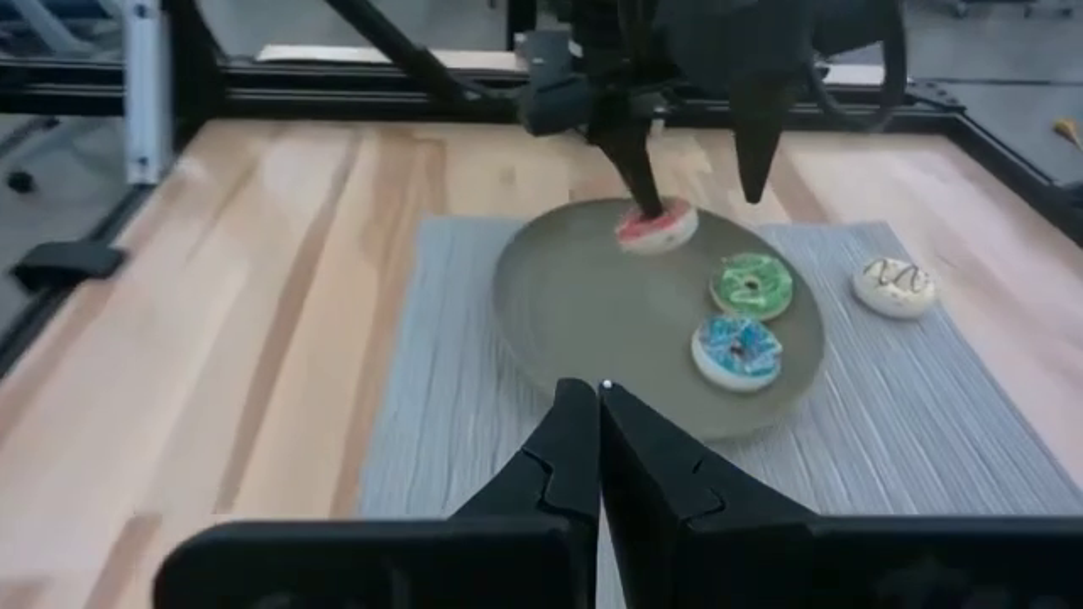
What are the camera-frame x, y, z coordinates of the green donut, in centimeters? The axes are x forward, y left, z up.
[34.9, -13.2, 1.6]
